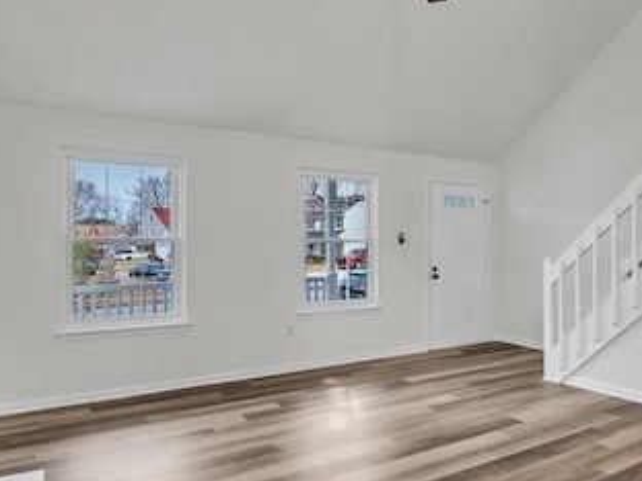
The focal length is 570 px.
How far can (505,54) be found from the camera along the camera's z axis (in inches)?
208

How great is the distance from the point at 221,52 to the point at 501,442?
3502 mm

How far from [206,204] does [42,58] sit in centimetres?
162

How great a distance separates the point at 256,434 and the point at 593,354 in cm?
274

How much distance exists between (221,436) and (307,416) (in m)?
0.63

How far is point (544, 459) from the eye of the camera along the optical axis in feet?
10.3

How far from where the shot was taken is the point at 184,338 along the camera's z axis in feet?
17.6

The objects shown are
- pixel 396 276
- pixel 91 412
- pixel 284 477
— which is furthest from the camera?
pixel 396 276

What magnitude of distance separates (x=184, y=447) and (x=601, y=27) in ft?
16.9

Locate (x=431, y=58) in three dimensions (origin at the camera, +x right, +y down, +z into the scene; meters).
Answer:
(1.03, -1.68, 5.13)

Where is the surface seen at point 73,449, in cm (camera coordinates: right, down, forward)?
(-144, 127, 390)

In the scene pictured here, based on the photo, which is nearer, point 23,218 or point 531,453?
point 531,453

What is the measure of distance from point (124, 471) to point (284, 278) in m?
2.55

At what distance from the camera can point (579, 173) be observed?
19.0ft

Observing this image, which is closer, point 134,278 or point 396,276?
point 134,278

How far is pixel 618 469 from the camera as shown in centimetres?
291

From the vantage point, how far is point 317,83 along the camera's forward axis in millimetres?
5155

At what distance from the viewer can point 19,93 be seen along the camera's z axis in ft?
15.7

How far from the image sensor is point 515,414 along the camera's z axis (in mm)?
3974

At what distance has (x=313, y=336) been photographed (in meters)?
5.87

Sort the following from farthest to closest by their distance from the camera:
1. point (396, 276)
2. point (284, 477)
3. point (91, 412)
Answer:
point (396, 276), point (91, 412), point (284, 477)

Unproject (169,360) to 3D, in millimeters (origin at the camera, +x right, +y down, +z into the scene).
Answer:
(-1225, 1031, 5313)
